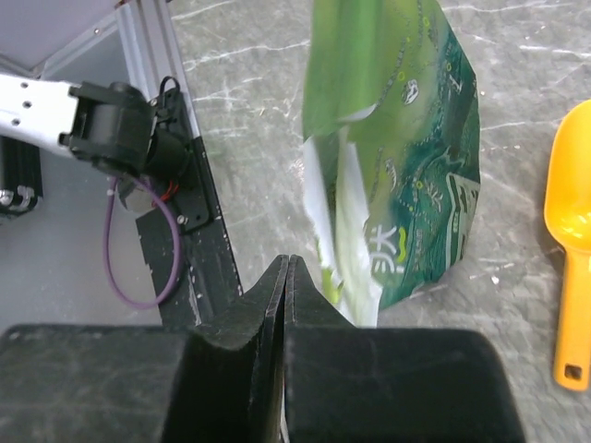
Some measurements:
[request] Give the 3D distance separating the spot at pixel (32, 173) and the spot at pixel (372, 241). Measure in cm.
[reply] 56.5 cm.
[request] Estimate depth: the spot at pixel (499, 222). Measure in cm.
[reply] 34.0 cm.
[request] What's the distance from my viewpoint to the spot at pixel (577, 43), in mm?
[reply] 338 mm.
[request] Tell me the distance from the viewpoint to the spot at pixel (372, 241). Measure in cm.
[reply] 23.8 cm.
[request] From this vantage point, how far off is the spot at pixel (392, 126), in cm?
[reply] 21.5 cm.
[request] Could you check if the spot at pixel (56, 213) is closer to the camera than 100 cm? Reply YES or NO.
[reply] YES.
